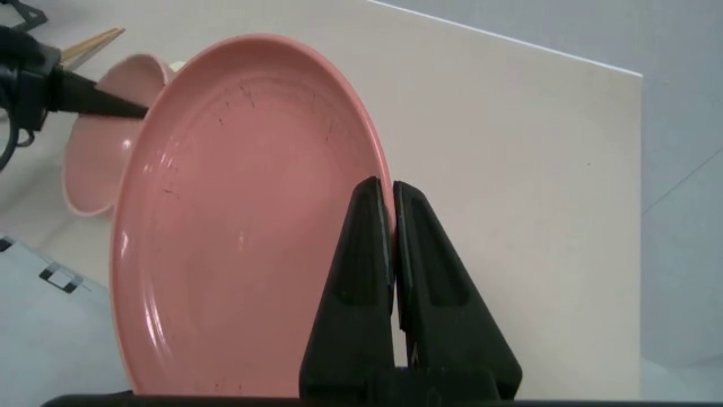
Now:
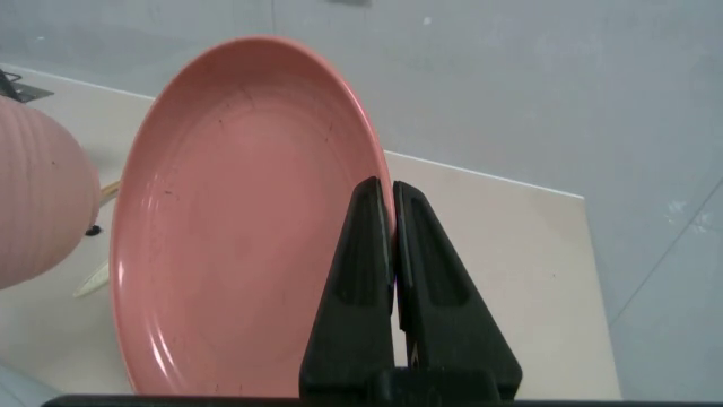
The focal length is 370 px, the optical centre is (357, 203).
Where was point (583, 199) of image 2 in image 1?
[641, 77]
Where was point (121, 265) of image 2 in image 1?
moved
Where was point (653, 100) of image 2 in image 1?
out of view
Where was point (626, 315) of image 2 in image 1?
[650, 213]
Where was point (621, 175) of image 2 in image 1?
[696, 48]
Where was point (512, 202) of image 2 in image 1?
[549, 80]
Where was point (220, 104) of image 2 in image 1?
moved
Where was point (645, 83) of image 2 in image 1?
out of view
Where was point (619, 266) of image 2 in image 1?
[658, 160]
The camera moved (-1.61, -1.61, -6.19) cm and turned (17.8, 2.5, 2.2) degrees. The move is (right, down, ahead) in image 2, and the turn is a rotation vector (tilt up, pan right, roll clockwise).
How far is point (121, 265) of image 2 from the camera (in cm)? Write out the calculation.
Same point in image 1: it moved, so can't triangulate
Estimated depth ~ 19.2 cm
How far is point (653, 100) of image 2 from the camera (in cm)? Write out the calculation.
Same point in image 1: out of view, so can't triangulate
Estimated depth ~ 55.0 cm
